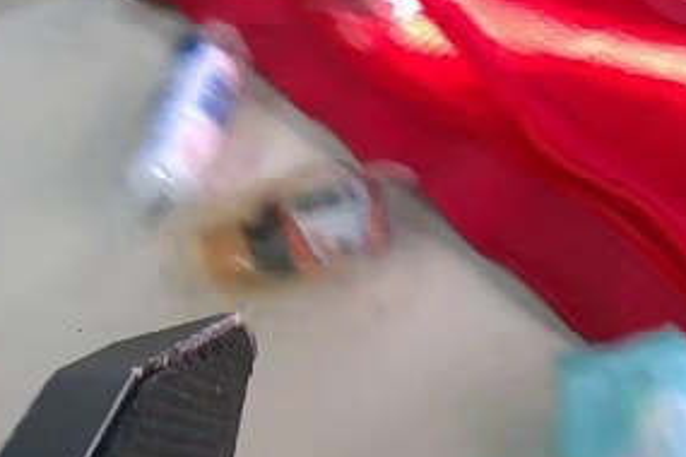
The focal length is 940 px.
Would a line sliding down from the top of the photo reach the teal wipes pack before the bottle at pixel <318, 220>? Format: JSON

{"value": "no"}

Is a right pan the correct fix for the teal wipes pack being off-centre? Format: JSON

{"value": "yes"}

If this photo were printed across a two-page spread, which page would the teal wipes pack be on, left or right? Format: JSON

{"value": "right"}

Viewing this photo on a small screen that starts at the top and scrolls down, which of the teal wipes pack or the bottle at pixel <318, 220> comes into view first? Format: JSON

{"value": "the bottle"}

